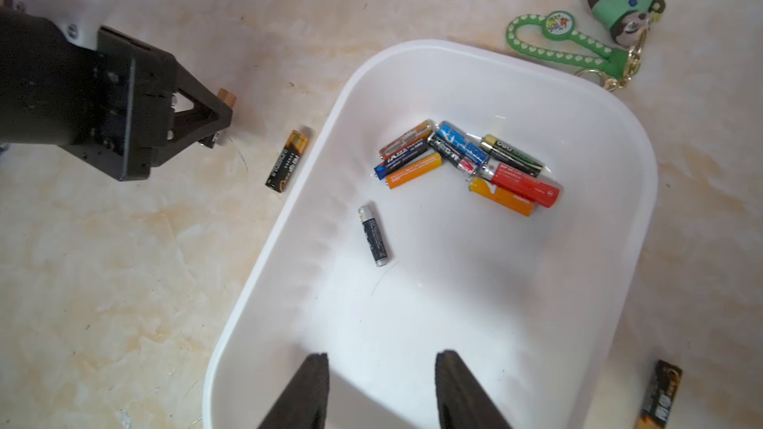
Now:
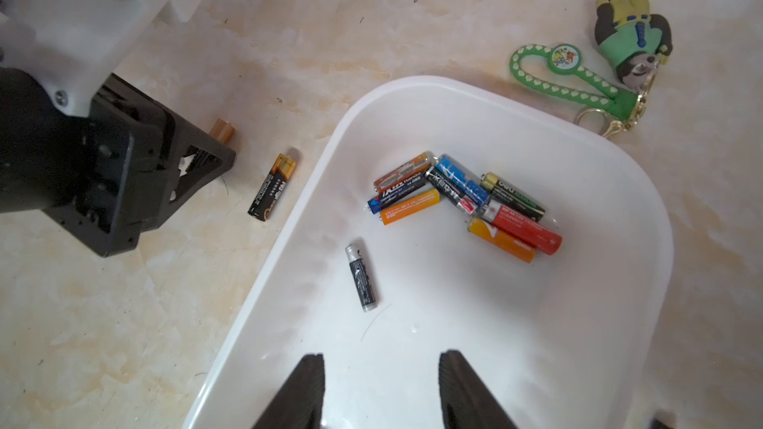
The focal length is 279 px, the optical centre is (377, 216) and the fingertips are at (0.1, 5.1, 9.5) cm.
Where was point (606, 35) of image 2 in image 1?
out of view
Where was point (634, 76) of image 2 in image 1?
[626, 34]
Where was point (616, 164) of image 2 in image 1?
[608, 111]
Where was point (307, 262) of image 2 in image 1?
[318, 224]
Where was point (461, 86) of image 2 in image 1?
[453, 47]
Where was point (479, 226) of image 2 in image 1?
[479, 184]
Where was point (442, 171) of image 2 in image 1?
[443, 136]
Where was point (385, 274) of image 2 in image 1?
[394, 233]
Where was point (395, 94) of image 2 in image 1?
[393, 60]
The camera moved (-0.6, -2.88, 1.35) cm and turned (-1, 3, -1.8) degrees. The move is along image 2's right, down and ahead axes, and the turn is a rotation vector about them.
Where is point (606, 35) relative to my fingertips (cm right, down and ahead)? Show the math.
In image 1: out of view, so can't triangulate
Estimated depth ≈ 19.6 cm
Right of the camera ≈ 16.1 cm
Down from the camera ≈ -11.9 cm
From the fingertips = (right, down, depth) − fingertips = (16.1, -11.9, 19.6) − (0.1, 5.1, 9.5) = (16.0, -17.0, 10.1) cm
Would the fingertips close on that exact spot? no
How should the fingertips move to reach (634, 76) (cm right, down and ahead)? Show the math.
In image 1: (626, 34)
Lens distortion: small, but non-square pixels can throw off triangulation
Estimated depth ≈ 18.9 cm
Right of the camera ≈ 17.4 cm
Down from the camera ≈ -8.9 cm
From the fingertips = (right, down, depth) − fingertips = (17.4, -8.9, 18.9) − (0.1, 5.1, 9.5) = (17.3, -14.0, 9.4) cm
Would the fingertips close on that exact spot? no
